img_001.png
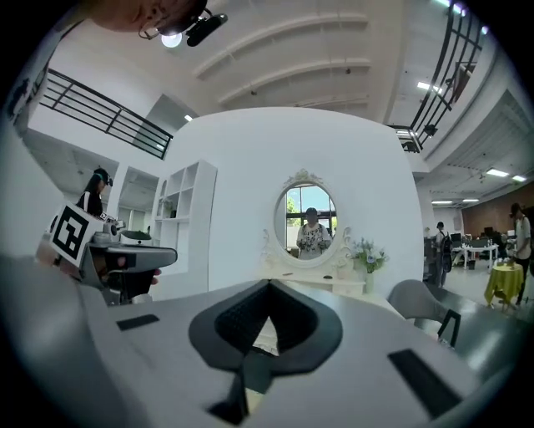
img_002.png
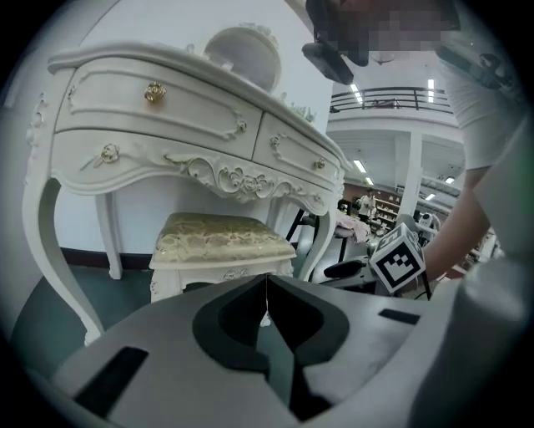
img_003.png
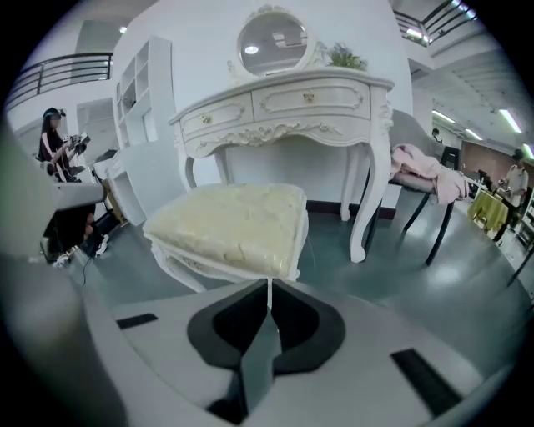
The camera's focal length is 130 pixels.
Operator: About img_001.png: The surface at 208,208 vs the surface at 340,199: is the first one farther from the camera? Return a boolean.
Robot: True
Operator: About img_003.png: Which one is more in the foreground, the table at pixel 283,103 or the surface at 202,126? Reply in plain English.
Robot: the table at pixel 283,103
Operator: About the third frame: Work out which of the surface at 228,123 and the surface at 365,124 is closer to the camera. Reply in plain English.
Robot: Closer: the surface at 365,124
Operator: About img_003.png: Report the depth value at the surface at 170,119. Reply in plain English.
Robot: Roughly 0.452 m.
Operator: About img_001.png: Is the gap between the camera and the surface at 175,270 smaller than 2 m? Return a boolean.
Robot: True
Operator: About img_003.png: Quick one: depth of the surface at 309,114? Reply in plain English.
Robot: 0.330 m from the camera.
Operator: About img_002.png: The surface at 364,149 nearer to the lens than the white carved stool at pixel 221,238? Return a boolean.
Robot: False
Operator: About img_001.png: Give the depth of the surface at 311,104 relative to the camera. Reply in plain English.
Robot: About 3.239 m from the camera.
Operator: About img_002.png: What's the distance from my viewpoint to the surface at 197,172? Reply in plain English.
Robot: About 0.196 m from the camera.
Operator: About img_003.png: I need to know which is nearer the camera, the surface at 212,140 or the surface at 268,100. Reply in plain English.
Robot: the surface at 268,100
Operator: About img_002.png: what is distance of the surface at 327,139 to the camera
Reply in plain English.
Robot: The camera is 0.327 m from the surface at 327,139.
